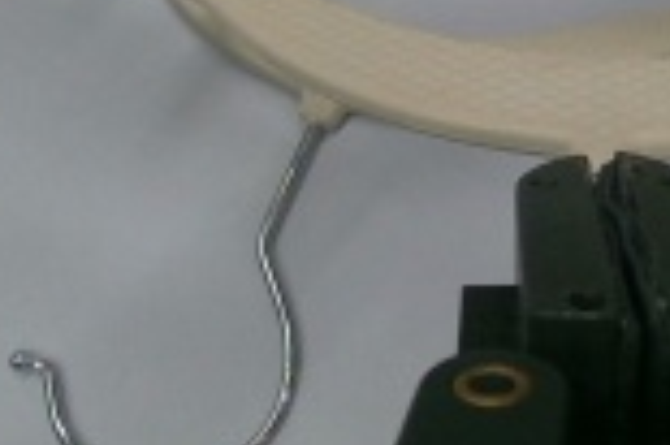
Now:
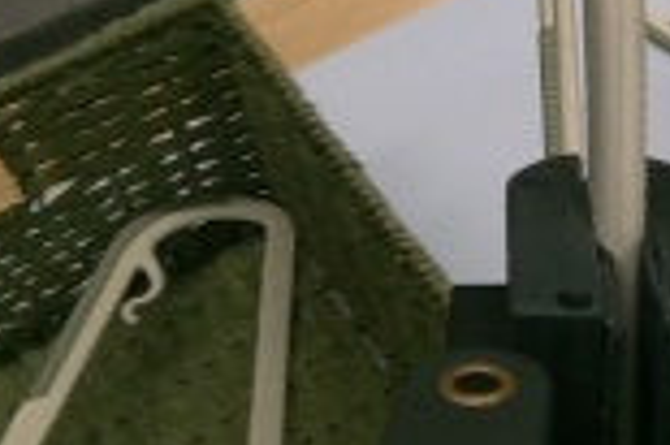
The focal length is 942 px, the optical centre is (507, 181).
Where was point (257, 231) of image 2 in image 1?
out of view
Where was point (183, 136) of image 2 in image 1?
out of view
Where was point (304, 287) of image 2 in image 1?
out of view
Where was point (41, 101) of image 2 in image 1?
out of view
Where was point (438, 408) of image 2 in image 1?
on the gripper
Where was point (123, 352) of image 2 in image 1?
out of view
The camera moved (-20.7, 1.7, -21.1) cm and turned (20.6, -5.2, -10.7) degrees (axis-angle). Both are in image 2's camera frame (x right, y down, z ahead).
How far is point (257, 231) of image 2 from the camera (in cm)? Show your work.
In image 1: out of view, so can't triangulate
Depth by eye ≈ 40.4 cm
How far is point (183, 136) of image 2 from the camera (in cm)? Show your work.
In image 1: out of view, so can't triangulate
Depth by eye ≈ 36.4 cm
